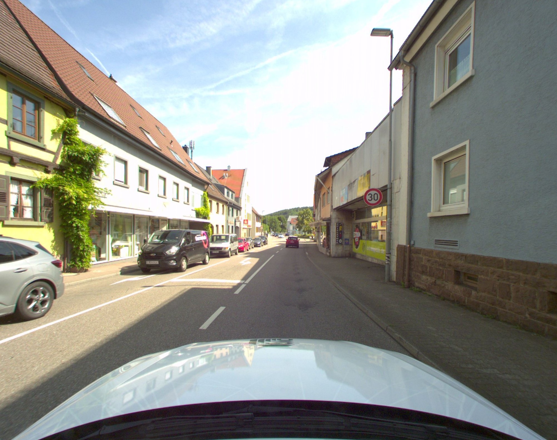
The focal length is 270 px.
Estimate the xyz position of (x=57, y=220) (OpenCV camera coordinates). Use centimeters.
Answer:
(-852, 2, 998)

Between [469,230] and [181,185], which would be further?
[181,185]

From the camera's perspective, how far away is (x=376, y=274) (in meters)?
10.5

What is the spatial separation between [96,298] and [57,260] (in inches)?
63.1

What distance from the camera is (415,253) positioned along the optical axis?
7.80 meters

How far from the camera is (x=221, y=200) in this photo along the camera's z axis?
32.5 metres

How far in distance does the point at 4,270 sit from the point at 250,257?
51.8 ft

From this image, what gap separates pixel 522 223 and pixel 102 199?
48.1 feet

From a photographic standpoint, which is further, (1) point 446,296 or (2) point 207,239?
(2) point 207,239

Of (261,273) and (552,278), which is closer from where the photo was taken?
(552,278)

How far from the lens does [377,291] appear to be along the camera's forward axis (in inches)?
282

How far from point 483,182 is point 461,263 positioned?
5.48 ft

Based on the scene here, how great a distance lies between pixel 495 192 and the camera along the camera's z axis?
16.7 feet

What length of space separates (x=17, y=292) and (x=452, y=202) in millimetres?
9174

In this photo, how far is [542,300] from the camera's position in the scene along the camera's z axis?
4271 mm

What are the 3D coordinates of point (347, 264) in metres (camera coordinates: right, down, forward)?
(3.70, 2.41, 14.71)

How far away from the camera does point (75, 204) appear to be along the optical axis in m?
9.96

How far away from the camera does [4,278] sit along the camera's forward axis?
4.29 metres

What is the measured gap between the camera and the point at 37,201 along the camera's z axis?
30.5ft

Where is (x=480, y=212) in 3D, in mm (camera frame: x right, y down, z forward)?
(3932, -129, 5459)

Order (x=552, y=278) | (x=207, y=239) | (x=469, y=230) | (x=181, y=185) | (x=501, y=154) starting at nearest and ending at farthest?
(x=552, y=278) < (x=501, y=154) < (x=469, y=230) < (x=207, y=239) < (x=181, y=185)

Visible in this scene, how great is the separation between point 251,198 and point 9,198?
45.3m

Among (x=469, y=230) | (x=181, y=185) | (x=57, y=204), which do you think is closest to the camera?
(x=469, y=230)
